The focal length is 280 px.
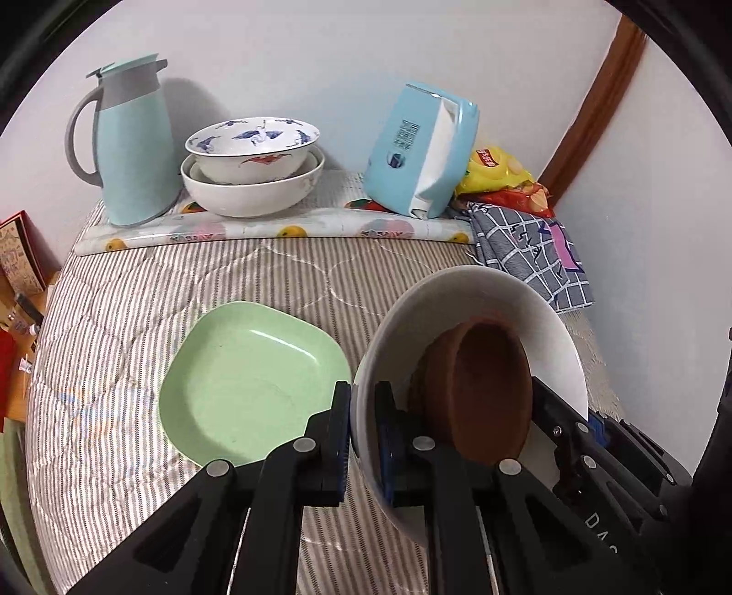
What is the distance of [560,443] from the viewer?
3.76 inches

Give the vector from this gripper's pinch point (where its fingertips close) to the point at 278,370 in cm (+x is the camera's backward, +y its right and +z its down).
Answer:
(-10.0, -7.1, 1.1)

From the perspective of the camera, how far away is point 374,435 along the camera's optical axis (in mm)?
85

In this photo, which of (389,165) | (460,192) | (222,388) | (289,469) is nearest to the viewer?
(289,469)

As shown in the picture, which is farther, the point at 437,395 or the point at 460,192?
the point at 460,192

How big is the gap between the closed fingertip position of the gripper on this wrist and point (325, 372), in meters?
0.106

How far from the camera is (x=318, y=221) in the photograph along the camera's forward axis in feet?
1.088

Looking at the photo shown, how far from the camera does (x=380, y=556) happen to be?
17.4 centimetres

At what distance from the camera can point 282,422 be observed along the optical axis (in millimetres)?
211

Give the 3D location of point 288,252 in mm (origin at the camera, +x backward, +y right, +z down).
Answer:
(-323, -88, -78)

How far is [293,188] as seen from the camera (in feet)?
0.952

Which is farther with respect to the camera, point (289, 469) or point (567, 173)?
point (567, 173)

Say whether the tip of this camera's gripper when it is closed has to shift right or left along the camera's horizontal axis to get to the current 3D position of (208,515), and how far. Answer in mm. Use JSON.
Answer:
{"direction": "left", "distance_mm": 36}

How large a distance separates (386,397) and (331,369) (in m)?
0.140

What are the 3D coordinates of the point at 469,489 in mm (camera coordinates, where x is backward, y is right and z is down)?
(-58, 27, 44)

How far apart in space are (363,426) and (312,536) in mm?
174

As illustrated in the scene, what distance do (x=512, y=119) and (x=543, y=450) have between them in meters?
0.609

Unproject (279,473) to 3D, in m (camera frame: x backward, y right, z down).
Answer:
(-0.064, -0.022, 0.041)

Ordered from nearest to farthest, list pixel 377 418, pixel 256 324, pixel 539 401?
pixel 377 418 → pixel 539 401 → pixel 256 324

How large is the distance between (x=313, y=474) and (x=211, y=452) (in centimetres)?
15.8

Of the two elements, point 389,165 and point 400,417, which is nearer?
point 400,417

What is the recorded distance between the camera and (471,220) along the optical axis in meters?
0.387

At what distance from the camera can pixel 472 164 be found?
0.429 m

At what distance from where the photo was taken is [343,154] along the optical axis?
1.442ft

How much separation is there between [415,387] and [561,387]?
0.087m

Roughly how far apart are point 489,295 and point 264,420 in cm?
18.8

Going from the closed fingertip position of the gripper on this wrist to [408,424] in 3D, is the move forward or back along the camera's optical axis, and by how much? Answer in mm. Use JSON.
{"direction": "back", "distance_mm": 43}
